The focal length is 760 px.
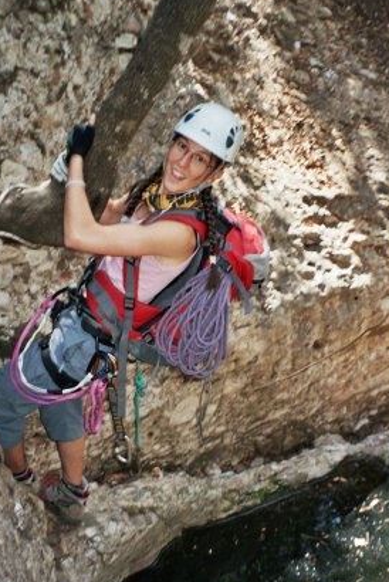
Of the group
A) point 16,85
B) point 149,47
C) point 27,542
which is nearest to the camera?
point 149,47

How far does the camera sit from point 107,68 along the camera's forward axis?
20.1 feet

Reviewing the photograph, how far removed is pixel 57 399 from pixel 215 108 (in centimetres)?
187

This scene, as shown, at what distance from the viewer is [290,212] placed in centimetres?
660

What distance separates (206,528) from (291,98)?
13.1 feet

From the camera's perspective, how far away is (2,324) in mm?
5340

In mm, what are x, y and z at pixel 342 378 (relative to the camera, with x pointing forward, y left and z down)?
(6837, -1326, 784)

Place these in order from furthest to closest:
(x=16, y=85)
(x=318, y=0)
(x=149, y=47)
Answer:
(x=318, y=0), (x=16, y=85), (x=149, y=47)

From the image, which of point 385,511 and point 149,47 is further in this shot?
point 385,511

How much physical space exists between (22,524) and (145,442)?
141 cm

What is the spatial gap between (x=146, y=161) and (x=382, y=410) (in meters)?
3.26

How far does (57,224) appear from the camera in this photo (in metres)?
4.12

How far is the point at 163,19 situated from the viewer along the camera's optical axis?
144 inches

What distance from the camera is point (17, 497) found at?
191 inches

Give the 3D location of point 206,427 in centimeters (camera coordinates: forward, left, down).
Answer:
(623, -10, 113)

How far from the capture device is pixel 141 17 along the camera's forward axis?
6.36 m

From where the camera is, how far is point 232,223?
13.8ft

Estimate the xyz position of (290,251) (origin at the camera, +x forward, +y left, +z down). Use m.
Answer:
(6.43, -0.80, -0.32)

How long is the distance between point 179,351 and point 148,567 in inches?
89.6

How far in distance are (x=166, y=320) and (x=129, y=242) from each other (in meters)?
0.78

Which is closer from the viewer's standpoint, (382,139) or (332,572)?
(332,572)

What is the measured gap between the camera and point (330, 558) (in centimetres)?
597

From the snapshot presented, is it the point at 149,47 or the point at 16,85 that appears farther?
the point at 16,85
